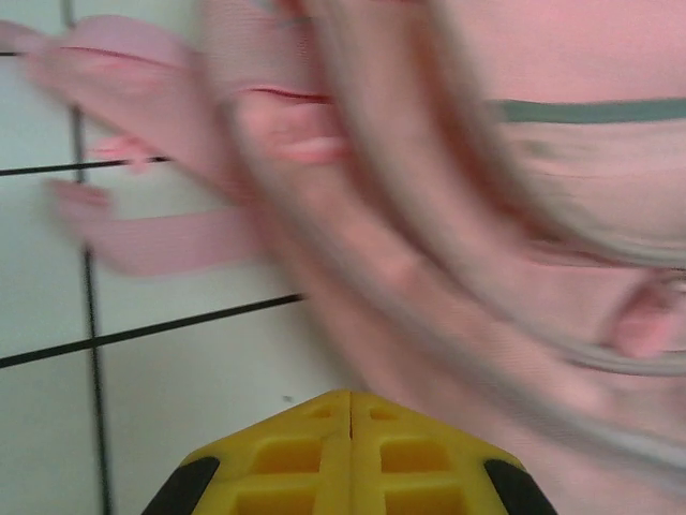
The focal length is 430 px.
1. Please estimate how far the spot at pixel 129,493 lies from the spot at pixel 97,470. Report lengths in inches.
About 0.5 in.
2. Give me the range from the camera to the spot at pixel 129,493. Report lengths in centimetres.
That's 14.2 cm.
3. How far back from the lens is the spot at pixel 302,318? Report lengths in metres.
About 0.194 m.
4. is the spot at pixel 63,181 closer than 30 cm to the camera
yes
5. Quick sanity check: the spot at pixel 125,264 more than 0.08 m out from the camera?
yes
